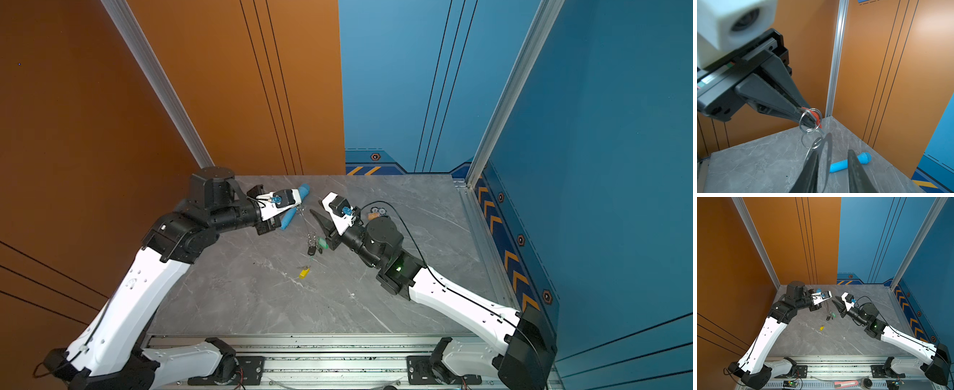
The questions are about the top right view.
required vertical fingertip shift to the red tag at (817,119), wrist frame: Up 1 cm
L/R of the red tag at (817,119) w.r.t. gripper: Left
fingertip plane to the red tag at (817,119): 3 cm
